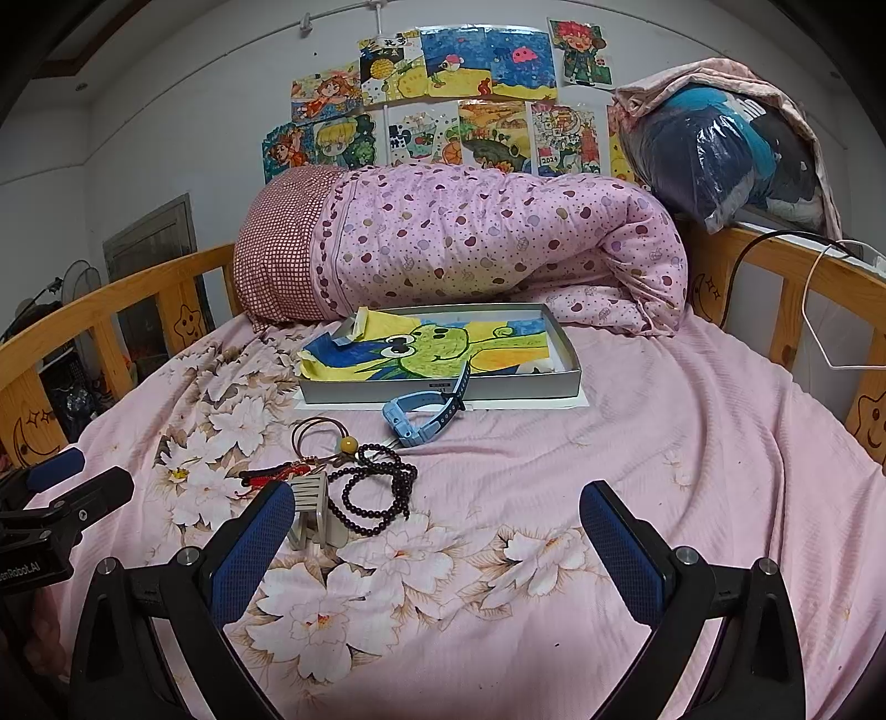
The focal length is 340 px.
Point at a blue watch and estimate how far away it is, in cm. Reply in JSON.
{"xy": [410, 436], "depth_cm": 31.3}
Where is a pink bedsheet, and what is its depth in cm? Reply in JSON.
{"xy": [490, 611], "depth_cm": 17.5}
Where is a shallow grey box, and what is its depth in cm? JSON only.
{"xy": [561, 383], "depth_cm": 36.9}
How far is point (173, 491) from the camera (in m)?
0.259
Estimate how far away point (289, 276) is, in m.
0.607
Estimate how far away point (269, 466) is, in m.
0.310
